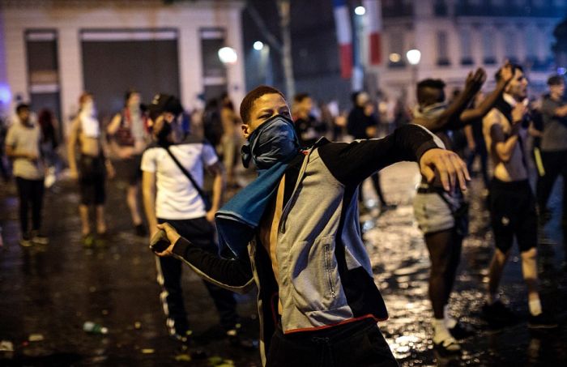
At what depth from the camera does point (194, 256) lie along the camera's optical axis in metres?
3.96

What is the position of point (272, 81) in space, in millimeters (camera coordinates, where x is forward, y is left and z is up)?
(64500, 857, 7996)

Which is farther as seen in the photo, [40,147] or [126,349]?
[40,147]

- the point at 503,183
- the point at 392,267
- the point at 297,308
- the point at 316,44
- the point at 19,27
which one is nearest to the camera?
the point at 297,308

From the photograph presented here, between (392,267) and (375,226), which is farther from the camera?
(375,226)

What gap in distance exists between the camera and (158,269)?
6.79 metres

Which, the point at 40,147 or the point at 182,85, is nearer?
the point at 40,147

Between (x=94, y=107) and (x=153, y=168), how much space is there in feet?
19.6

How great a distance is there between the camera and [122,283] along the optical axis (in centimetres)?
945

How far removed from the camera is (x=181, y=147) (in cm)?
690

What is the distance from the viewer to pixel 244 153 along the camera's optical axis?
142 inches

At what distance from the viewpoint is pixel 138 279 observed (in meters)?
9.59

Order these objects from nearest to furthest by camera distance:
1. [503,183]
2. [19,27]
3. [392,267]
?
[503,183]
[392,267]
[19,27]

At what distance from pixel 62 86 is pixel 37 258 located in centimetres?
3137

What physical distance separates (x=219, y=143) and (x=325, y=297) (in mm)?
13828

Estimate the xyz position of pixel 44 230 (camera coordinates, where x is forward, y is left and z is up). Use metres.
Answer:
(14.08, 4.08, -0.80)

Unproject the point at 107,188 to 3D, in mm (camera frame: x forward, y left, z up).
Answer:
(20922, 4477, -124)

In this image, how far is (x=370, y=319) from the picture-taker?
3.50 meters

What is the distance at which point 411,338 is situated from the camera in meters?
6.64

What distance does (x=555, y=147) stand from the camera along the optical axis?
449 inches

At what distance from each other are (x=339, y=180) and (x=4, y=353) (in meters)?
4.50

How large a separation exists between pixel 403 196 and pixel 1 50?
96.7ft

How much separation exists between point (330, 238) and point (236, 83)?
40.6 m
